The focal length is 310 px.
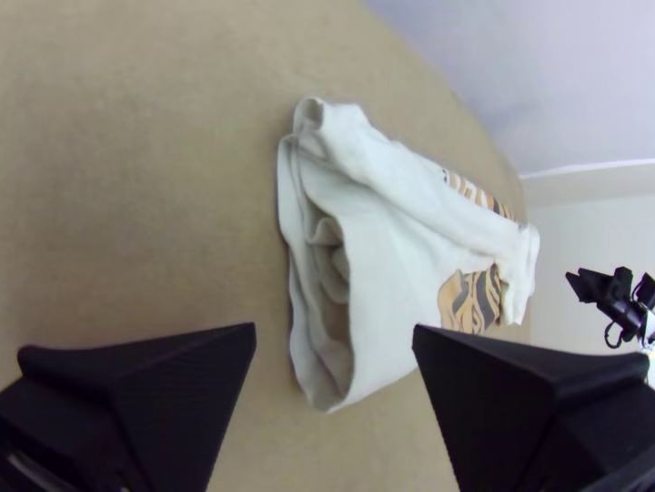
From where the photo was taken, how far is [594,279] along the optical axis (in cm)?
42.8

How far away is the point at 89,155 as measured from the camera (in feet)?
0.299

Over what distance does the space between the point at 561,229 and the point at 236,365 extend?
1.979 metres

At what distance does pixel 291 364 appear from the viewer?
156 millimetres

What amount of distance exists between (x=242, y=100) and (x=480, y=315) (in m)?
0.369

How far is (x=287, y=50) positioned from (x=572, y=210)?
1934mm

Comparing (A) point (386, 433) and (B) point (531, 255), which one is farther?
(B) point (531, 255)

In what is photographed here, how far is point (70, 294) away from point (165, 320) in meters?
0.041

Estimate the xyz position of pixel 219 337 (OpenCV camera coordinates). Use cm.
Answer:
(-2.9, 2.5, 7.9)

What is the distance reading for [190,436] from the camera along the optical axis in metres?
0.062

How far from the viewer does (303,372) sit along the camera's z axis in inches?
6.27

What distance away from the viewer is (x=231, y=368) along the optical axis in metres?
0.085

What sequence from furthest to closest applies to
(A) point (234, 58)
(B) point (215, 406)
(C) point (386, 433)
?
(C) point (386, 433) > (A) point (234, 58) > (B) point (215, 406)

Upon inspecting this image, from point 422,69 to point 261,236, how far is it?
1.016 ft

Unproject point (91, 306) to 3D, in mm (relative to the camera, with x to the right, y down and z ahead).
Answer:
(-87, 22, 90)

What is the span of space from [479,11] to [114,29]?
1.450 ft

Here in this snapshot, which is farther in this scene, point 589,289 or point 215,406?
point 589,289

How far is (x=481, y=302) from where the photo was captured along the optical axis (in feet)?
1.237

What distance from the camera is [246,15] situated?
0.146 metres

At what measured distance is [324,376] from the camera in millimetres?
165

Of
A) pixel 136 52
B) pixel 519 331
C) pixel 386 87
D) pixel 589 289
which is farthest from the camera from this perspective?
pixel 519 331

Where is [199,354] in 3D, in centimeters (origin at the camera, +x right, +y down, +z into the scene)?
(-3.1, 2.6, 6.9)

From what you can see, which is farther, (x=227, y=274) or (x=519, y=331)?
(x=519, y=331)
